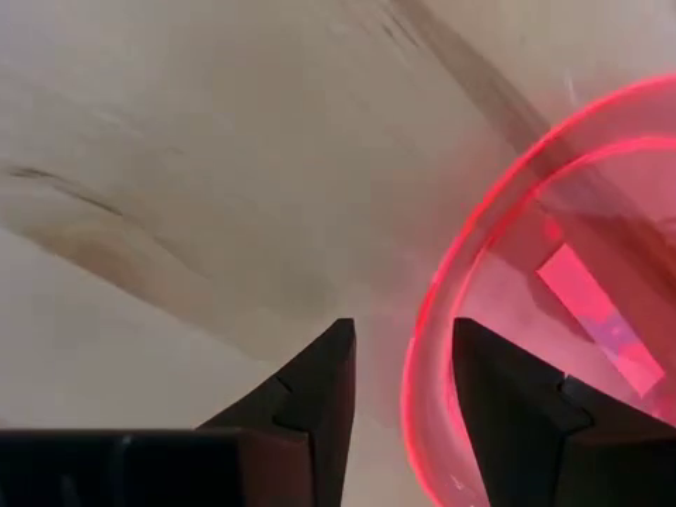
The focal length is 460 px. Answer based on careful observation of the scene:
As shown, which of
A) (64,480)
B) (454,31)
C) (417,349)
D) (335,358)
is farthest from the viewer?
(417,349)

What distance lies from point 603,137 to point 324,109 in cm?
8.1

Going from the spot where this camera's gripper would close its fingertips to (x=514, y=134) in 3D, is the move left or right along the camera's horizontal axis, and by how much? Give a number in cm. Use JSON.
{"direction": "right", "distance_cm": 3.0}

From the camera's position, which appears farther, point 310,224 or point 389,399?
point 389,399

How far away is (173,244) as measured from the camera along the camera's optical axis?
0.357ft

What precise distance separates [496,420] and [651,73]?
110mm

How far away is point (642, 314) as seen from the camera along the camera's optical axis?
0.145m

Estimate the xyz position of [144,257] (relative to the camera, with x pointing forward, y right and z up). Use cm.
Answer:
(10.8, -4.4, -0.1)

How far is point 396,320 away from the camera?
12.8 centimetres

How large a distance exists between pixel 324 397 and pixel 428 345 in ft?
0.234

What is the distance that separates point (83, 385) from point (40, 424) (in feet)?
0.048

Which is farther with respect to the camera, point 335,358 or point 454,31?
point 454,31

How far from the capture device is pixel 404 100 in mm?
110

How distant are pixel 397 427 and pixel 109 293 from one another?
89mm

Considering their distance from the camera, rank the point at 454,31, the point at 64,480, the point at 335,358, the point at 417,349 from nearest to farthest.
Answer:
1. the point at 64,480
2. the point at 335,358
3. the point at 454,31
4. the point at 417,349

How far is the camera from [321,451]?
0.064m

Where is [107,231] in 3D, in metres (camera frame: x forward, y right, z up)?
(0.105, -0.051, 0.005)

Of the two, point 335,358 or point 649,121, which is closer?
point 335,358

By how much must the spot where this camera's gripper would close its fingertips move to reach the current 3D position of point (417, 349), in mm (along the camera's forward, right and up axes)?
(24, 6, -9)

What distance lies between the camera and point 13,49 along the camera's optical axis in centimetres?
9.2

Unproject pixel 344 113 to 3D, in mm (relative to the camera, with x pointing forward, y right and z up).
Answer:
(108, 2, 33)

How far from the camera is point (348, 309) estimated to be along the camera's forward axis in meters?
0.124

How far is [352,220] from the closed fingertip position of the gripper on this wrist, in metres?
0.032

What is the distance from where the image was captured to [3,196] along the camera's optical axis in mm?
99

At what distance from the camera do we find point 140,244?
10.7cm

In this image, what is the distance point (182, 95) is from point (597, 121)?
0.358 feet

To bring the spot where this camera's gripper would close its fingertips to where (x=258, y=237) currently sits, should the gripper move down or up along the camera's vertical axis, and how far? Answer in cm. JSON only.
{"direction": "up", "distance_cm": 2.3}
